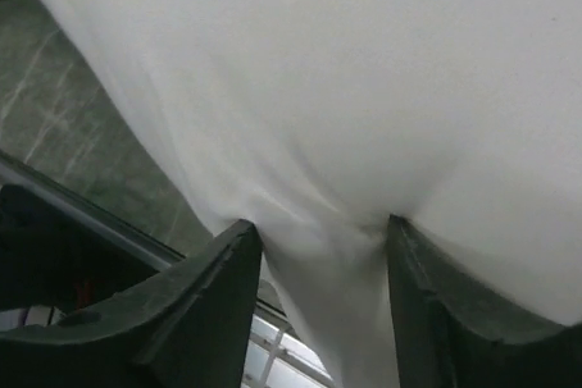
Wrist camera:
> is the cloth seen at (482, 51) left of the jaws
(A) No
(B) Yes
(A) No
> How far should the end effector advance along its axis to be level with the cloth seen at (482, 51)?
0.023m
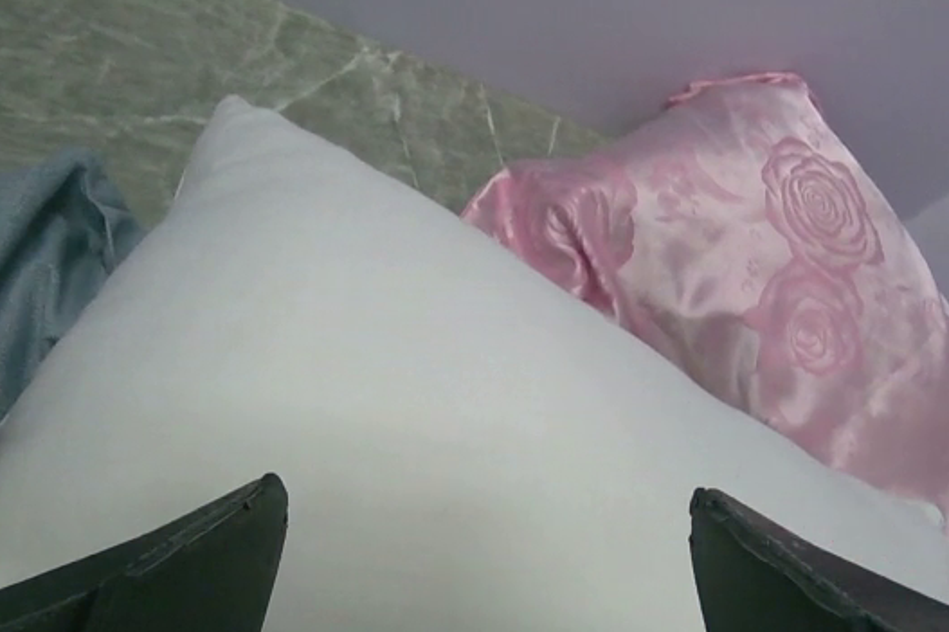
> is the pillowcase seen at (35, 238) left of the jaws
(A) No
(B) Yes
(B) Yes
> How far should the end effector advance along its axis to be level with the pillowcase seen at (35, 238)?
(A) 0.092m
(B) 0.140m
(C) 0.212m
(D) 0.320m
(C) 0.212m
